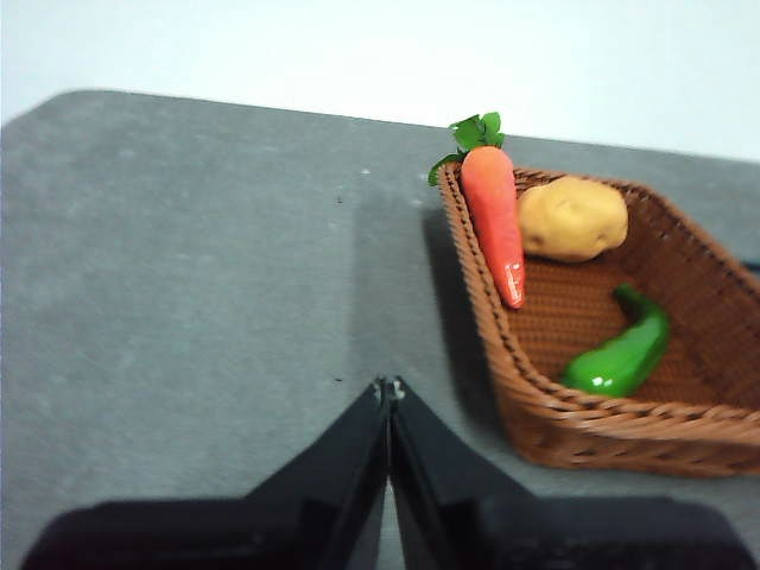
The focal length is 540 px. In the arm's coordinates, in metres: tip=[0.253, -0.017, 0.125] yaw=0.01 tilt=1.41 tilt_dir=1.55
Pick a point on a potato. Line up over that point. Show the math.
Potato: pixel (572, 219)
Going straight down, the gripper lands: below the image
Error right in the image ≈ 0.149 m
Error up in the image ≈ 0.272 m
Image right, in the arm's axes = (cos(yaw), sin(yaw)) = (cos(0.01), sin(0.01)) = (1.000, 0.010)
Image up, in the arm's axes = (-sin(yaw), cos(yaw)) = (-0.010, 1.000)
Move = error right × image right + error up × image up = 0.149 × (1.000, 0.010) + 0.272 × (-0.010, 1.000) = (0.146, 0.273) m
Goal = tip + move = (0.253, -0.017) + (0.146, 0.273) = (0.399, 0.256) m
Distance to move = √(0.146² + 0.273²) = 0.310 m
Lined up before moving (within 0.02 m)? 0.310 ≥ 0.02, so no
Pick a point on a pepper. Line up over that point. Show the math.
Pepper: pixel (624, 352)
Going straight down, the gripper lands: below the image
Error right in the image ≈ 0.143 m
Error up in the image ≈ 0.137 m
Image right, in the arm's axes = (cos(yaw), sin(yaw)) = (cos(0.01), sin(0.01)) = (1.000, 0.010)
Image up, in the arm's axes = (-sin(yaw), cos(yaw)) = (-0.010, 1.000)
Move = error right × image right + error up × image up = 0.143 × (1.000, 0.010) + 0.137 × (-0.010, 1.000) = (0.142, 0.138) m
Goal = tip + move = (0.253, -0.017) + (0.142, 0.138) = (0.395, 0.121) m
Distance to move = √(0.142² + 0.138²) = 0.198 m
Lined up before moving (within 0.02 m)? 0.198 ≥ 0.02, so no
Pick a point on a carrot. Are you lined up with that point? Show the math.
Carrot: pixel (495, 221)
Going straight down, the gripper lands: below the image
Error right in the image ≈ 0.089 m
Error up in the image ≈ 0.258 m
Image right, in the arm's axes = (cos(yaw), sin(yaw)) = (cos(0.01), sin(0.01)) = (1.000, 0.010)
Image up, in the arm's axes = (-sin(yaw), cos(yaw)) = (-0.010, 1.000)
Move = error right × image right + error up × image up = 0.089 × (1.000, 0.010) + 0.258 × (-0.010, 1.000) = (0.086, 0.259) m
Goal = tip + move = (0.253, -0.017) + (0.086, 0.259) = (0.339, 0.242) m
Distance to move = √(0.086² + 0.259²) = 0.273 m
Lined up (within 0.02 m)? 0.273 ≥ 0.02, so no
